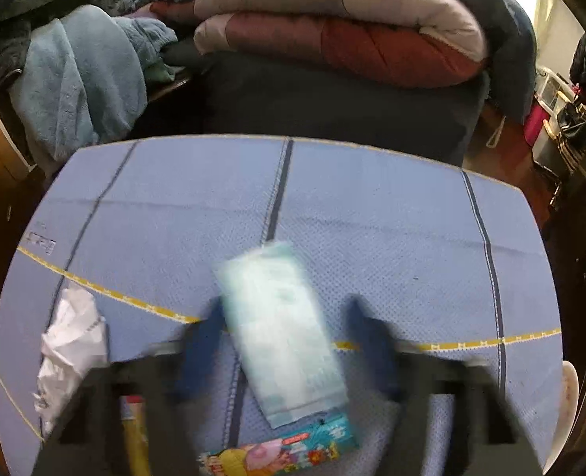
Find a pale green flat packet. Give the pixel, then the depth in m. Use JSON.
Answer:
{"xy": [283, 339], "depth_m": 0.107}

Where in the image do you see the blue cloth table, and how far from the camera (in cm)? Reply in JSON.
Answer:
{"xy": [386, 233], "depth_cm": 15.1}

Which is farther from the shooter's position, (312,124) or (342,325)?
(312,124)

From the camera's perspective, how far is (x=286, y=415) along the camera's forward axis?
9.3 centimetres

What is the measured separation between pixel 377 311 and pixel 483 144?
1606mm

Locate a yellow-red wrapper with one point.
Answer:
[136,442]

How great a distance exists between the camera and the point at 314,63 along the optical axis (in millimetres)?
289

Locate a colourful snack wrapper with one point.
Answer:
(283,450)

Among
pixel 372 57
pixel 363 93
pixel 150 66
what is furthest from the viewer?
pixel 150 66

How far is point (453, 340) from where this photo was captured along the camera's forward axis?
4.49 inches

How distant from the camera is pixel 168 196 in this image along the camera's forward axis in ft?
0.551

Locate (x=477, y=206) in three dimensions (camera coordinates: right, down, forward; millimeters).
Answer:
(161, -28, 166)

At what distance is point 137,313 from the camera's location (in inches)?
4.82

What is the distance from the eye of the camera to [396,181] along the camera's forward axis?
0.574ft

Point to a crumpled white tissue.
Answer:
(71, 351)

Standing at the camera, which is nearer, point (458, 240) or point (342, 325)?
point (342, 325)

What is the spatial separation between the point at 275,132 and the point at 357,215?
338mm

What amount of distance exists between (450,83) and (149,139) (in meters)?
0.345

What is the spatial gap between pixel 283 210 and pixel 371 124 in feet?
0.747

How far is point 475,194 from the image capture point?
17.3 centimetres

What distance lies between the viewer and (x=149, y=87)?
0.396 m

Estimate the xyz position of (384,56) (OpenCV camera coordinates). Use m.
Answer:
(0.112, -0.219, 0.216)
